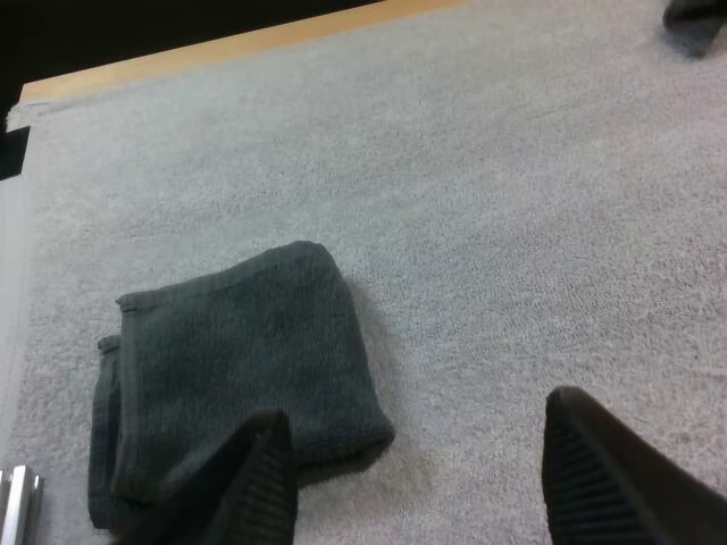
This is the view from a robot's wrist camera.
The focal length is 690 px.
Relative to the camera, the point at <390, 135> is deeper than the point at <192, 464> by 0.241 m.
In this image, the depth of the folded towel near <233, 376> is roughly 0.362 m.
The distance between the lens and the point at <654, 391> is 0.368 m.
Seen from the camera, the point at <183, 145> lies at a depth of 0.595 m.
